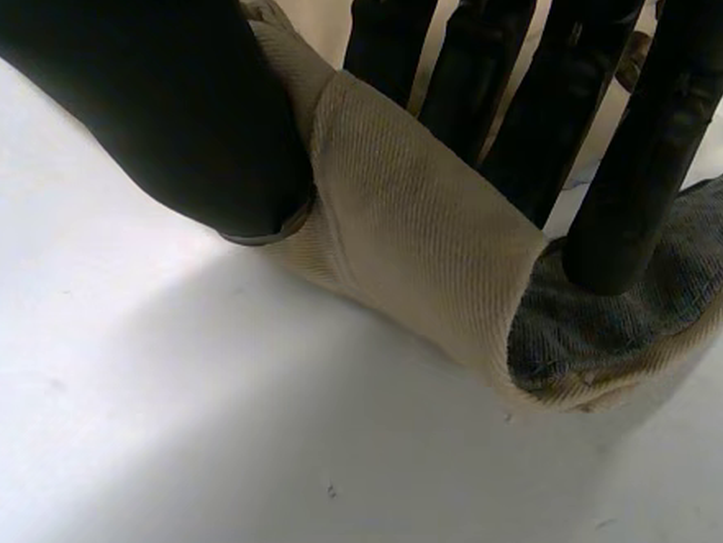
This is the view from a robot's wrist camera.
Q1. How far away does the point at (141, 322) sit from the point where this was shot (cm)?
A1. 26.0 centimetres.

Q2. Camera distance of the point at (156, 433) (cm)?
A2. 23.9 centimetres.

Q3. Let me know the depth of the point at (46, 310). Measure in cm.
A3. 26.3 centimetres.

